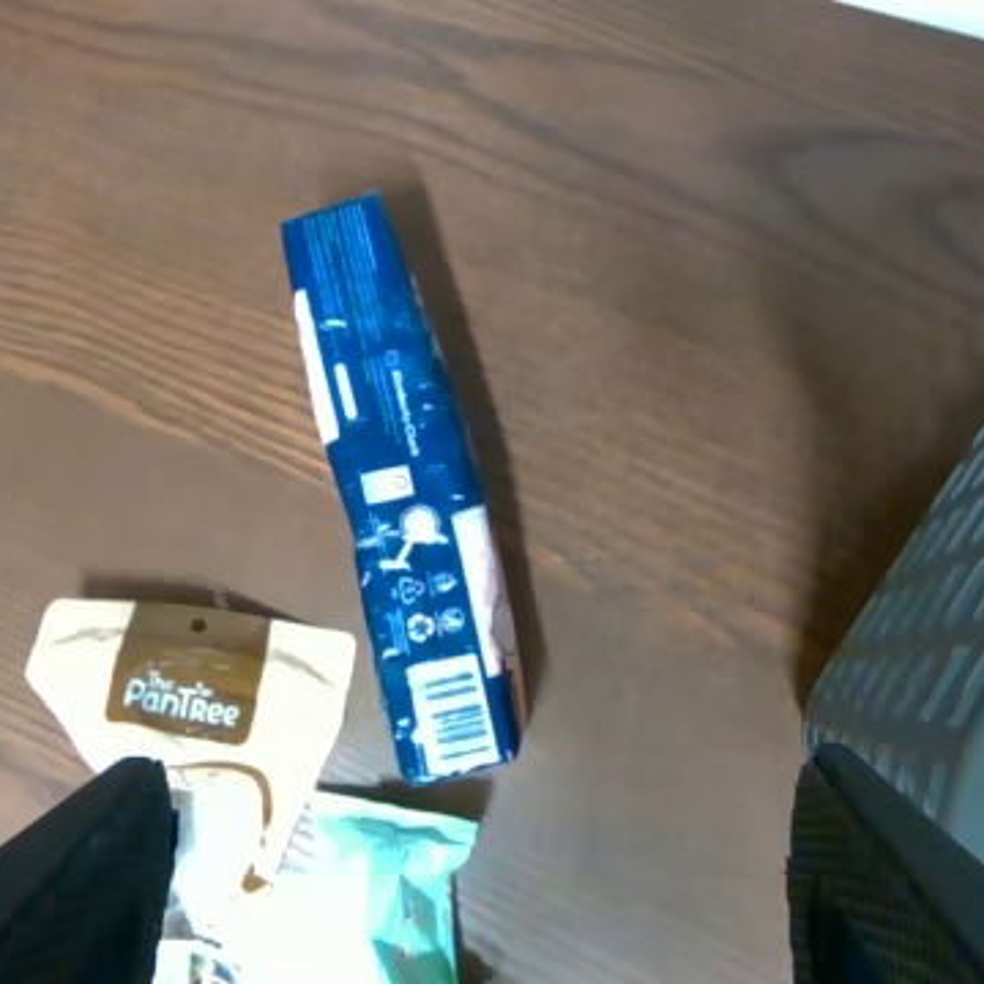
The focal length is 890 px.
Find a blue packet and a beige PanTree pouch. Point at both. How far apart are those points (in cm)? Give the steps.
Blue packet: pixel (389, 422), depth ≈ 40.6 cm
Beige PanTree pouch: pixel (200, 687), depth ≈ 42.6 cm
Offset in the image plane ≈ 15.5 cm
Depth offset = 42.6 - 40.6 = 2.0 cm
Straight-line distance = sqrt(offset in the image plane^2 + depth offset^2) = sqrt(15.5^2 + 2.0^2) = 15.6 cm
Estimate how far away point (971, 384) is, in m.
0.448
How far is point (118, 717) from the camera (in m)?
0.413
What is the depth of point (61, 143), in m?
0.527
